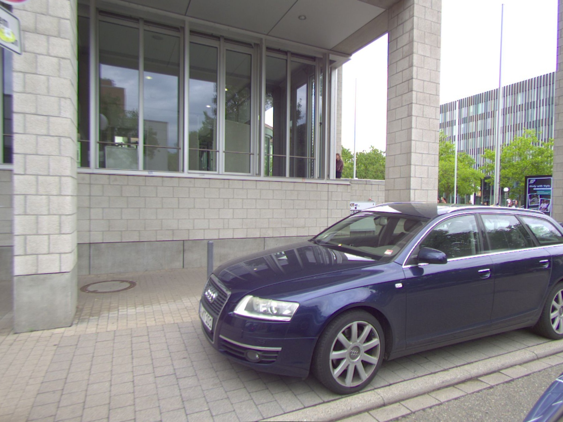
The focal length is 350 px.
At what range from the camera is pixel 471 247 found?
366cm

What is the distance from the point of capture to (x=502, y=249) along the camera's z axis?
354cm

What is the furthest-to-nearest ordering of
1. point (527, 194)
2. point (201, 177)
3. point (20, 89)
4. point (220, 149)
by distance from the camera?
point (527, 194) > point (220, 149) > point (201, 177) > point (20, 89)

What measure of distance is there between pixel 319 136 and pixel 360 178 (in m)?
4.19

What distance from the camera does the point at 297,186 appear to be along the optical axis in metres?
7.85

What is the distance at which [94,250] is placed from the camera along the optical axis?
6204mm

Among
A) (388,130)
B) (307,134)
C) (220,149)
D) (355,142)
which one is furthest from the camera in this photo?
(355,142)

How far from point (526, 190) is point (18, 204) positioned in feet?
55.2

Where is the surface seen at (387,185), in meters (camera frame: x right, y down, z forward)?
(1.95, -0.45, 6.34)

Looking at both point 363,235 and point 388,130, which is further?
point 388,130

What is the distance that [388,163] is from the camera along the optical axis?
6321mm

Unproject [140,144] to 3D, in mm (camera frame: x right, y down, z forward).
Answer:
(-2753, -1260, 6838)

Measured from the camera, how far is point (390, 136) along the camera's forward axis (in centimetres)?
625

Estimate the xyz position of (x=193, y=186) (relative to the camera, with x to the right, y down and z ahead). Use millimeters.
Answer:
(-1725, -463, 6873)

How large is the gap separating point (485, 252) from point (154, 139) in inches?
276

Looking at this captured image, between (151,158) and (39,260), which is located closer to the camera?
(39,260)

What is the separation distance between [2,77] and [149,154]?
6264mm

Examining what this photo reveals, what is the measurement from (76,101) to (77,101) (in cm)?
12

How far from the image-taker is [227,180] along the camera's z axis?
7.18 metres

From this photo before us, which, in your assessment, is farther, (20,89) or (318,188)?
(318,188)

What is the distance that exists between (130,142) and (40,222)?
339 cm

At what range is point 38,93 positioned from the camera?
3.63m

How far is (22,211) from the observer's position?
142 inches
